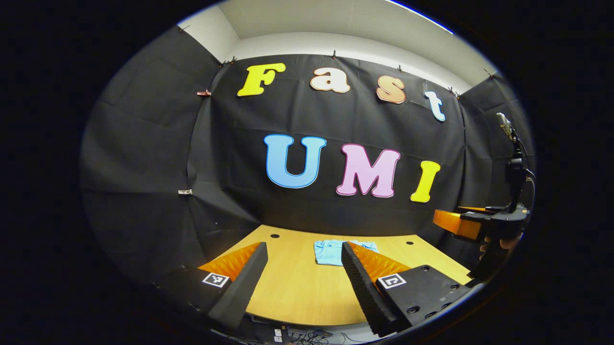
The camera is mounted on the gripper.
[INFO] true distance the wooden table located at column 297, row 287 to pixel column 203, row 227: 665 mm.
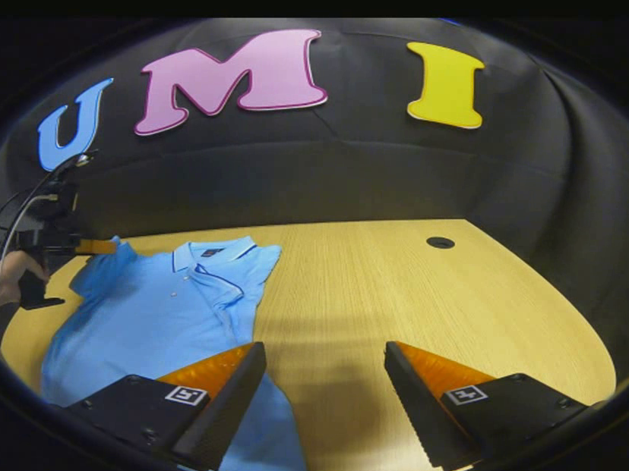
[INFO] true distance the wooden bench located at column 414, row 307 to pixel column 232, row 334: 224 mm.
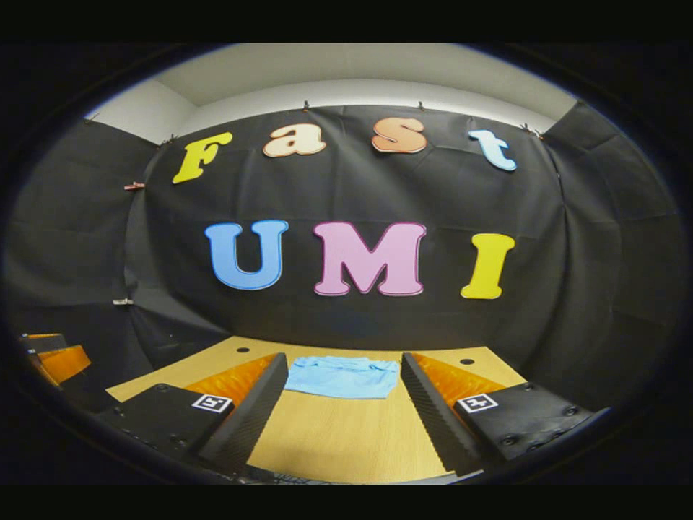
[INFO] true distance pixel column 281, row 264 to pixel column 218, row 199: 389 mm.
